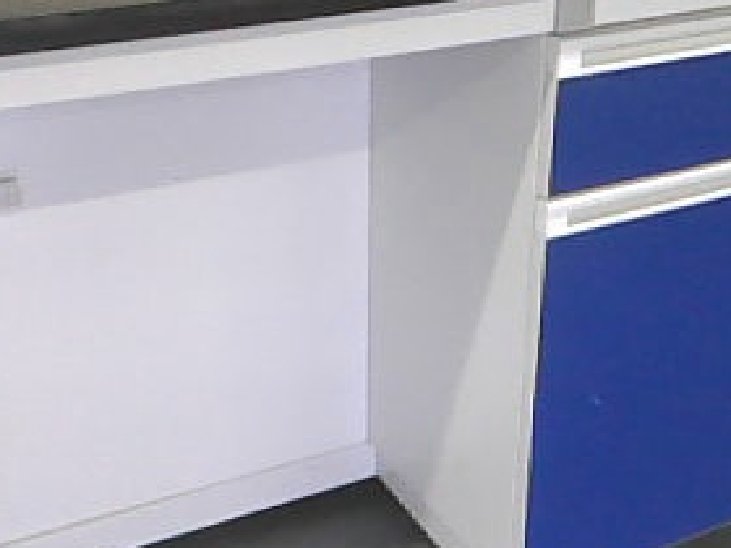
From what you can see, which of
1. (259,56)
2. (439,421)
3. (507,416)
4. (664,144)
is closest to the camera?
(259,56)

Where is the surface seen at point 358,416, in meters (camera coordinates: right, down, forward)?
(-0.009, 0.177, 1.578)

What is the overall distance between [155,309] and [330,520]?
38.5 cm

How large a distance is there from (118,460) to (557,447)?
50.9 cm

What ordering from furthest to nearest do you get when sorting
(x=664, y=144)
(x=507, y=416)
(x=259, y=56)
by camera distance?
(x=507, y=416)
(x=664, y=144)
(x=259, y=56)

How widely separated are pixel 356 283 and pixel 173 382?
0.24 m

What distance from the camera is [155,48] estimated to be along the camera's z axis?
90.1 centimetres

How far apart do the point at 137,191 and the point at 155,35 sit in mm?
449

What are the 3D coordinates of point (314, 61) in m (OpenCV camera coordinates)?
(-0.038, -0.156, 0.962)

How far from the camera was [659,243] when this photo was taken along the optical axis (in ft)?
3.95

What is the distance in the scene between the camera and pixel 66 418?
55.09 inches

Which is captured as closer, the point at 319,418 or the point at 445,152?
the point at 445,152

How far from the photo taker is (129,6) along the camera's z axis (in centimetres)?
87.9

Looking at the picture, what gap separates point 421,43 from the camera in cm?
99.2

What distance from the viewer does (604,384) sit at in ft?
4.09

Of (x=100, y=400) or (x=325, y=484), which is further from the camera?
(x=325, y=484)

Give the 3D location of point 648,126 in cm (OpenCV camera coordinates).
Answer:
(25.1, -13.1, 113.9)

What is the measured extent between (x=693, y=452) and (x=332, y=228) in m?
0.47

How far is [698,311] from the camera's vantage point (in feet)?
4.15

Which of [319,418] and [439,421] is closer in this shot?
[439,421]

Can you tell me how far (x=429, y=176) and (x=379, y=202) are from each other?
12.7 centimetres

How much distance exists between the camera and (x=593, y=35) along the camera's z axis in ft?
3.52

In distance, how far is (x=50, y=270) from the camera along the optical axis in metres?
1.32
